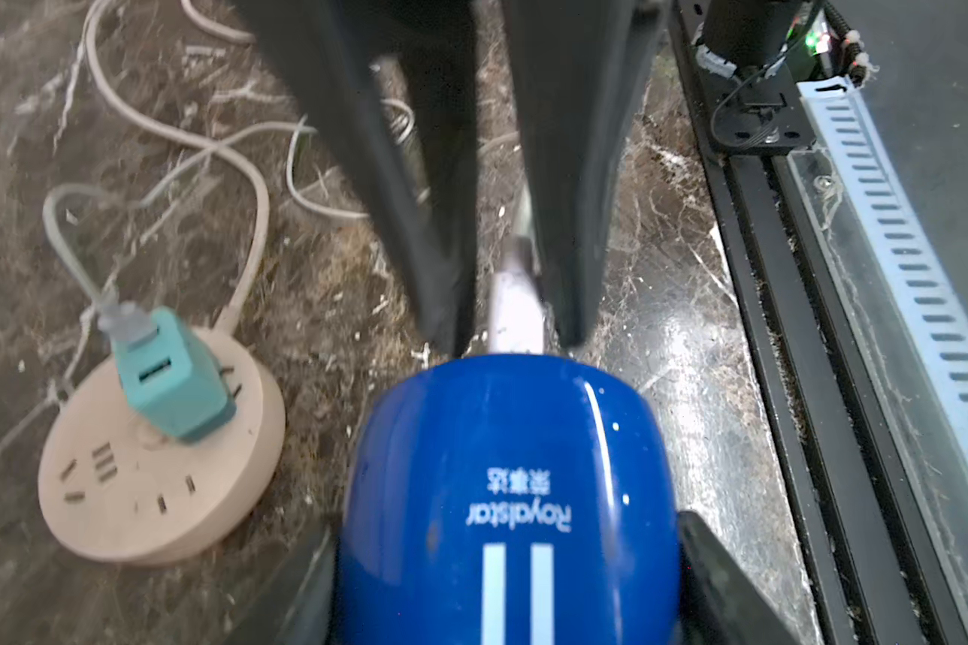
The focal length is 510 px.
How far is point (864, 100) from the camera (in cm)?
38.9
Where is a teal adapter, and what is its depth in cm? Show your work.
Position in the image: (168, 371)
Edge pixels: (140, 337), (210, 432)
Size in the image = sqrt((210 - 140)^2 + (432 - 337)^2) = 118 px
Physical size: about 5.0 cm
Distance from the camera = focal length * physical size / size in the image = 510 * 5.0 / 118 = 21.6 cm
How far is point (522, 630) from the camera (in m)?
0.07
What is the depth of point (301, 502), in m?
0.25
